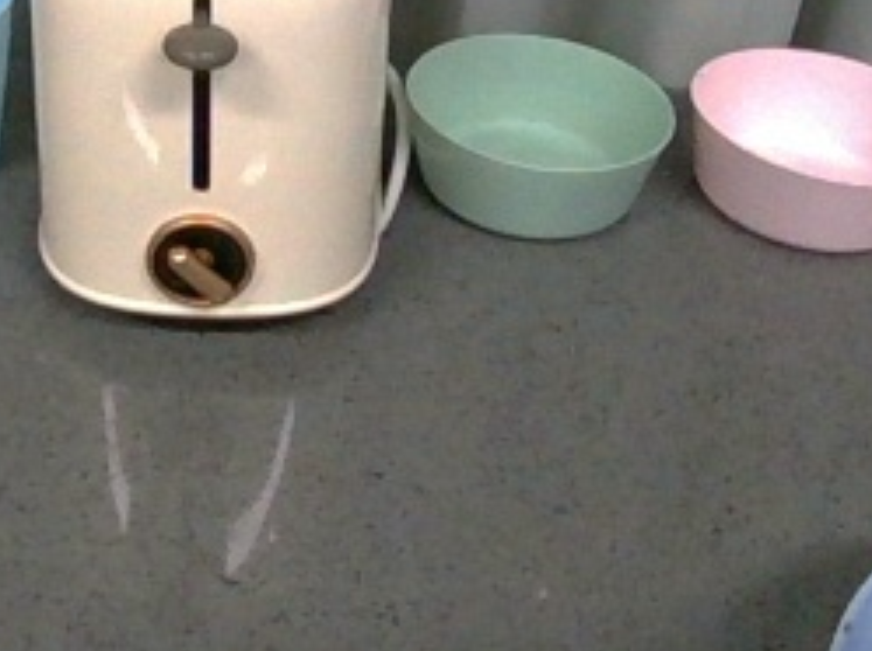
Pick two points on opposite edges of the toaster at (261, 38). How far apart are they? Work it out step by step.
Physical size ≈ 12.4 cm
Edges: (32, 47), (386, 34)
Size in the image = √((386 − 32)² + (47 − 34)²) = 354 px
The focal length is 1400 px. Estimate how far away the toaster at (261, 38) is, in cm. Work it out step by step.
Distance from the camera = focal length × physical size / size in the image = 1400 × 12.4 / 354 = 49.0 cm
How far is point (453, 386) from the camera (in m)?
0.529
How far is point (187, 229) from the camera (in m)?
0.503
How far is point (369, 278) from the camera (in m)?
0.586
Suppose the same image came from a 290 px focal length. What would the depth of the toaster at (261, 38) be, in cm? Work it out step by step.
Distance from the camera = focal length × physical size / size in the image = 290 × 12.4 / 354 = 10.2 cm
